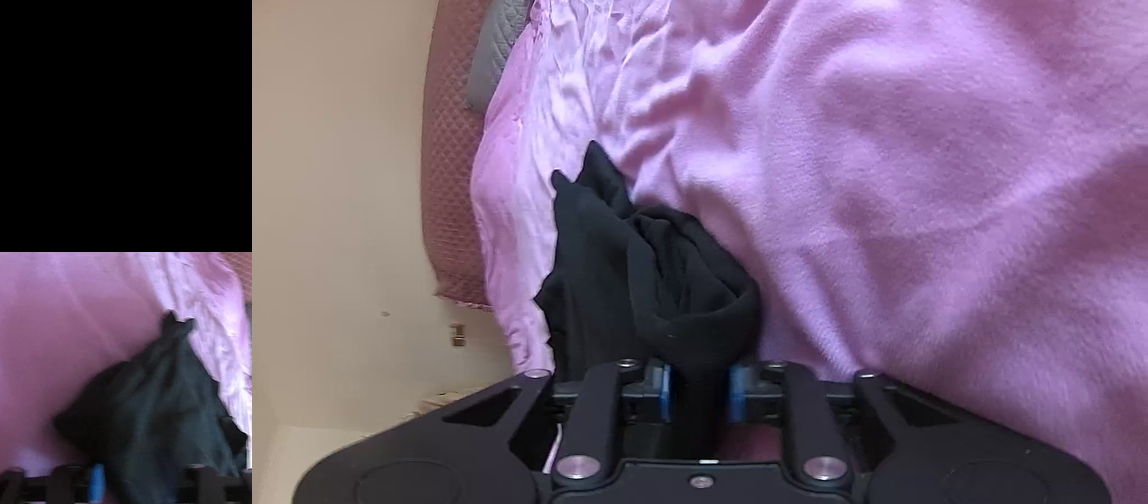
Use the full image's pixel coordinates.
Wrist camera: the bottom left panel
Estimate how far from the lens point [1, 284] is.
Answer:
In this image, the depth of point [1, 284] is roughly 132 millimetres.
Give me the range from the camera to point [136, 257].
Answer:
The picture puts point [136, 257] at a depth of 387 millimetres.
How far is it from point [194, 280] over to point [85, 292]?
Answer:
The segment joining point [194, 280] and point [85, 292] has a length of 890 millimetres.
